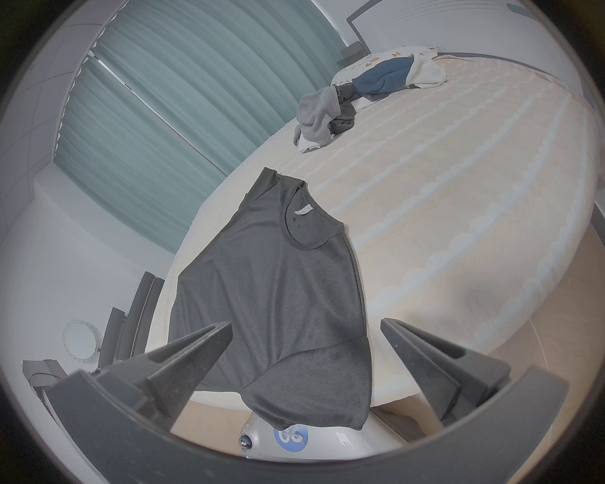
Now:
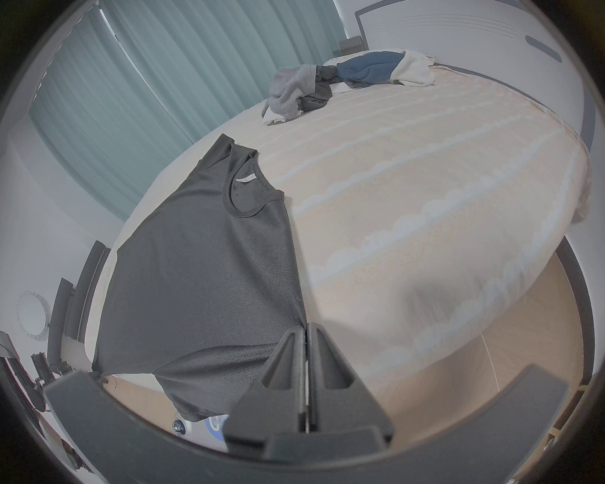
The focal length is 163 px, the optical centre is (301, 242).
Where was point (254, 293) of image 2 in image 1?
[342, 314]
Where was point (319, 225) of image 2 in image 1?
[387, 251]
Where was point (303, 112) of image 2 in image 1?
[335, 135]
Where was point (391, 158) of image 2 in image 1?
[434, 178]
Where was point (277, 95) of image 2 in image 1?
[308, 124]
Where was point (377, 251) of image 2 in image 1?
[439, 268]
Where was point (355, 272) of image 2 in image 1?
[424, 288]
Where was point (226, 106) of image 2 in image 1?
[251, 135]
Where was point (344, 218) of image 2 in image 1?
[408, 243]
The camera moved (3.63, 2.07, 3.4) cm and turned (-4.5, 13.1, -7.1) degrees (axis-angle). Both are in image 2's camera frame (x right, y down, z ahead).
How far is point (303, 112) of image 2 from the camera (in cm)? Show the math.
Match in image 1: (335, 135)
Lens distortion: too large to triangulate
Depth ≈ 36.4 cm
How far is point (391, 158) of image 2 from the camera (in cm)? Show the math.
Match in image 1: (434, 178)
Lens distortion: too large to triangulate
Depth ≈ 16.1 cm
